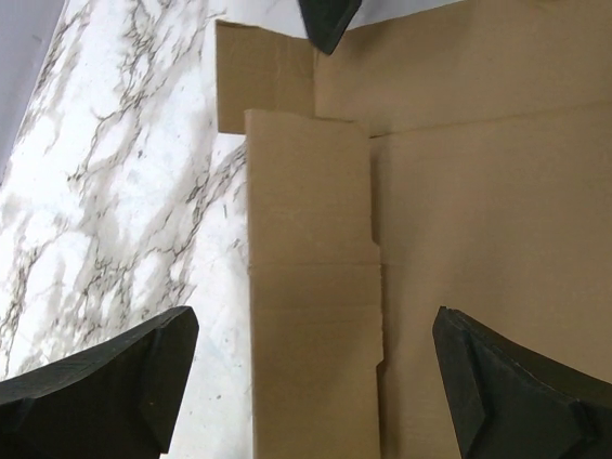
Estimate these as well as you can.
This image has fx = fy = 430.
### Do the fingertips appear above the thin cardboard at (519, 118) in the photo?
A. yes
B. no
B. no

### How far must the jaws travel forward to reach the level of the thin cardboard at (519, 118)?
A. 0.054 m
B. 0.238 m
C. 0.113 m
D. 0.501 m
C. 0.113 m

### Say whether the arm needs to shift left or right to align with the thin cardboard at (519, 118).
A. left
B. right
B. right

